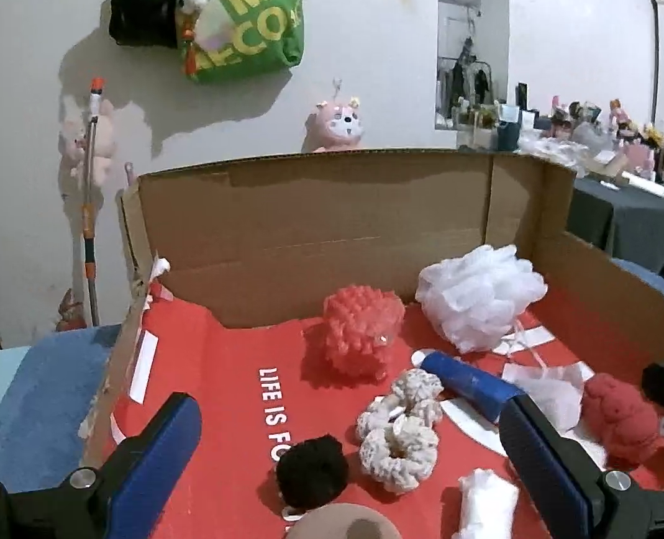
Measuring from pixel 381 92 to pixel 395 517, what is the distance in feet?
3.79

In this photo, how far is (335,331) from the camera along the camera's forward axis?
23.7 centimetres

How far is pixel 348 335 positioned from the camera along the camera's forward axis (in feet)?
0.76

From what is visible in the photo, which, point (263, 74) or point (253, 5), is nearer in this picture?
point (253, 5)

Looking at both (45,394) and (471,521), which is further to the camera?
(45,394)

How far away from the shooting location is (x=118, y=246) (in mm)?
1091

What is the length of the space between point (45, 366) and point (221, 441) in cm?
19.7

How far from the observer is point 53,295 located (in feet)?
3.56

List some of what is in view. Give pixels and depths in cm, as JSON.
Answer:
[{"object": "white bath puff", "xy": [479, 295], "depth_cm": 25.3}, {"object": "cardboard box", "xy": [314, 218], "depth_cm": 28.5}]

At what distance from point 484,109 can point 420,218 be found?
1.04 meters

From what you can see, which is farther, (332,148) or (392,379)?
(332,148)

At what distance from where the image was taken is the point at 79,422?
8.20 inches

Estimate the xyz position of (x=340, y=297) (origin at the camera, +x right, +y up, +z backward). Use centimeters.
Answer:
(0.6, -1.9, -26.7)

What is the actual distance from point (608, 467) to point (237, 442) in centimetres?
22.5

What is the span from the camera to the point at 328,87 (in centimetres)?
104.9

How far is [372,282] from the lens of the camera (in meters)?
0.32

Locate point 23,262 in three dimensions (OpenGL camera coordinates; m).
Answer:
(-1.070, 0.041, -1.010)

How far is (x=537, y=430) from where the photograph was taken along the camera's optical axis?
0.270 ft
